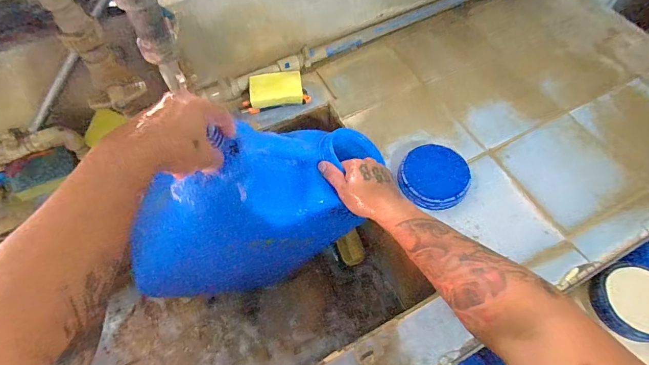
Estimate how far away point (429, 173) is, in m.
0.608
